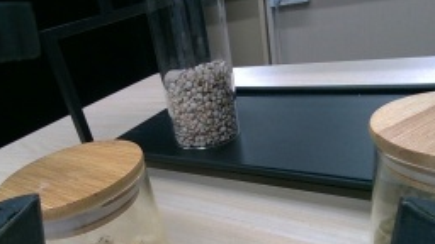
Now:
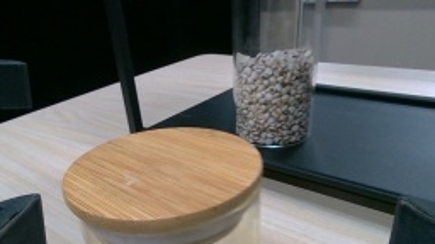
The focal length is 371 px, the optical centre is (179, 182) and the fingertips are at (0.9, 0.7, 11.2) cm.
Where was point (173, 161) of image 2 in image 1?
[77, 167]
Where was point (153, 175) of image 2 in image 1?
[60, 179]
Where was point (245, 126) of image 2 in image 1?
[180, 133]
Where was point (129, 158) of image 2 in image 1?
[47, 170]
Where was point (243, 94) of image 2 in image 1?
[173, 105]
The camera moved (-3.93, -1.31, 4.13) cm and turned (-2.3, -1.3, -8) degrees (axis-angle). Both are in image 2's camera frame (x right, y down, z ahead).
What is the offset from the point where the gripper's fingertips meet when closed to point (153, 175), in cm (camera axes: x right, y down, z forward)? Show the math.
In image 1: (60, 179)
Lens distortion: small
Corrected for the turn = (60, 179) rotated by (2.3, 1.3, 8) degrees = (72, 148)
Disparity in x = 72 − 153 = -81 px
Pixels from centre = 72 − 179 = -107 px
Depth = (focal length × move right − pixels from centre × move ahead) / disparity = (371 × (-3.93) − (-107) × 4.13) / (-81) = (-1458.03 − (-441.91)) / (-81) = -1016.12 / (-81) = 12.5 cm
Right of the camera = (x − centre x) × depth / focal length = (153 − 179) × 12.5 / 371 = -0.9 cm
Down from the camera = (y − centre y) × depth / focal length = (175 − 182) × 12.5 / 371 = -0.2 cm
From the fingertips = (right, down, depth) − fingertips = (-0.9, -0.2, 12.5) − (0.9, 0.7, 11.2) = (-1.8, -0.9, 1.3) cm
If I closed now, would that point be between the fingertips? no
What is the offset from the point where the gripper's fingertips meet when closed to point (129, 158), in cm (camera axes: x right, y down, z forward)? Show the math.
In image 1: (47, 170)
Lens distortion: small
Corrected for the turn = (47, 170) rotated by (2.3, 1.3, 8) degrees = (60, 138)
Disparity in x = 60 − 129 = -69 px
Pixels from centre = 60 − 179 = -119 px
Depth = (focal length × move right − pixels from centre × move ahead) / disparity = (371 × (-3.93) − (-119) × 4.13) / (-69) = (-1458.03 − (-491.47)) / (-69) = -966.56 / (-69) = 14.0 cm
Right of the camera = (x − centre x) × depth / focal length = (129 − 179) × 14.0 / 371 = -1.9 cm
Down from the camera = (y − centre y) × depth / focal length = (158 − 182) × 14.0 / 371 = -0.9 cm
From the fingertips = (right, down, depth) − fingertips = (-1.9, -0.9, 14.0) − (0.9, 0.7, 11.2) = (-2.8, -1.6, 2.8) cm
If I closed now, would that point be between the fingertips? no
